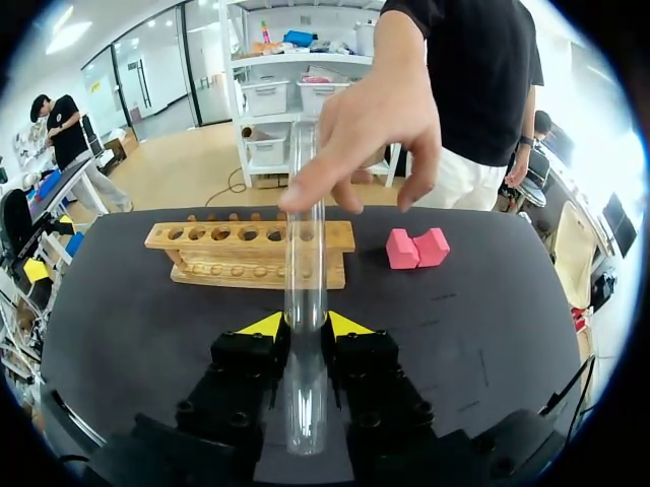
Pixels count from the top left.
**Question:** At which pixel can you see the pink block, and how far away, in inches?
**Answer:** (420, 247), 11.0 inches

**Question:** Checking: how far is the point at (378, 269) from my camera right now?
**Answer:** 11.1 inches

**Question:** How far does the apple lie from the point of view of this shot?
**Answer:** There isn't an apple in this view.

